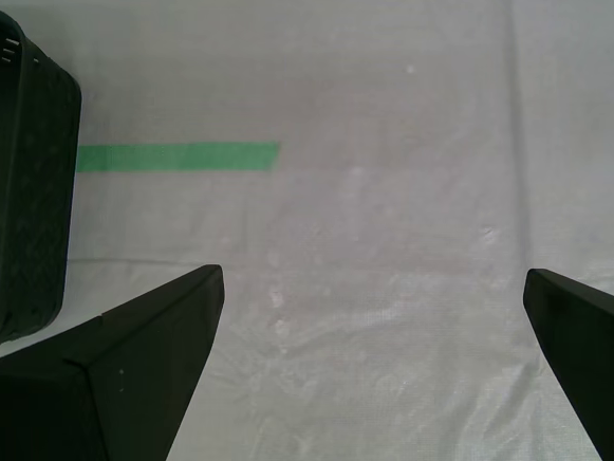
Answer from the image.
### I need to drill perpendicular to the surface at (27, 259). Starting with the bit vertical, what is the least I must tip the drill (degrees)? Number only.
86

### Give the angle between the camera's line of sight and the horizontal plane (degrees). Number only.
85

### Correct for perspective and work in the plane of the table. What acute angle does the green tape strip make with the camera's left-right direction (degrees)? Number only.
0

